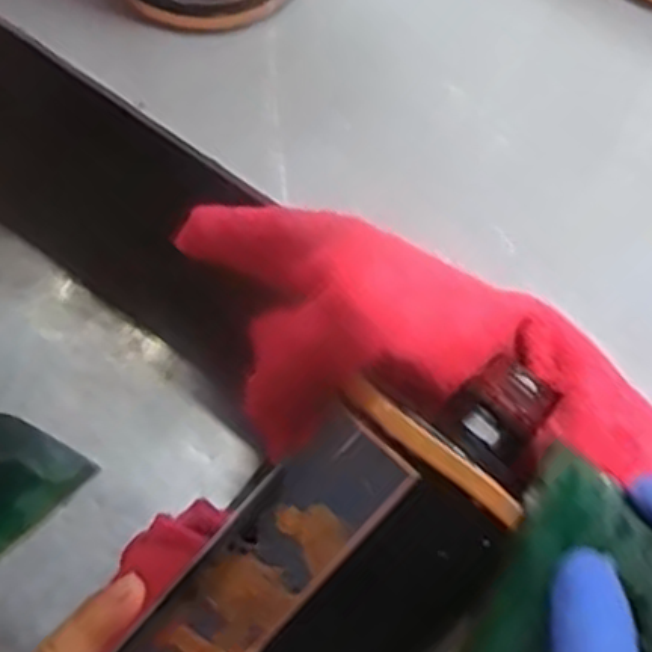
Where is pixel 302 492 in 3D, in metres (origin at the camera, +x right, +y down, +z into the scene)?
(-0.007, 0.050, 0.292)

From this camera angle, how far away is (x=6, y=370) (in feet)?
1.44

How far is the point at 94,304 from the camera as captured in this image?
455 millimetres

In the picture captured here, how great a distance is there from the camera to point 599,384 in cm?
30.2

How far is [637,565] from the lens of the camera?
0.883 feet

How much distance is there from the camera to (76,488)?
0.42m

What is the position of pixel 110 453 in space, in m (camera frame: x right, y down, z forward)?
(-0.095, 0.056, 0.428)

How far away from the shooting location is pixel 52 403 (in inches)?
17.12

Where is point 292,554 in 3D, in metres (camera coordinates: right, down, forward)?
(-0.010, 0.064, 0.274)

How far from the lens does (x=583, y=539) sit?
0.27m

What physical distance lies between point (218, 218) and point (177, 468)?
0.12m

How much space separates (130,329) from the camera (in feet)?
1.48

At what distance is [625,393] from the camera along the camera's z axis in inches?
11.90
